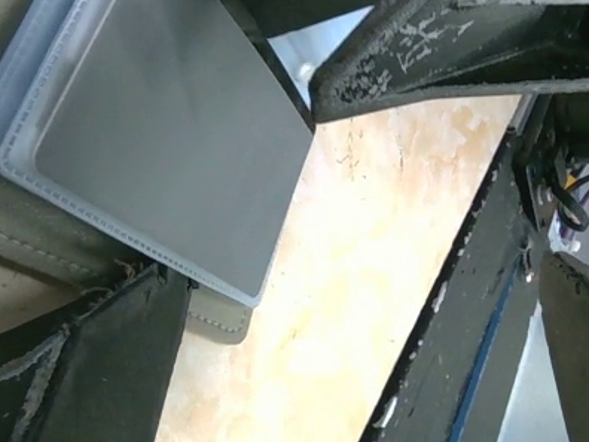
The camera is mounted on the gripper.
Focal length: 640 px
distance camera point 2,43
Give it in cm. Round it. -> about 11 cm
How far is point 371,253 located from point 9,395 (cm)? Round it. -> about 17 cm
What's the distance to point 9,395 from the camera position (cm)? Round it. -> about 8 cm
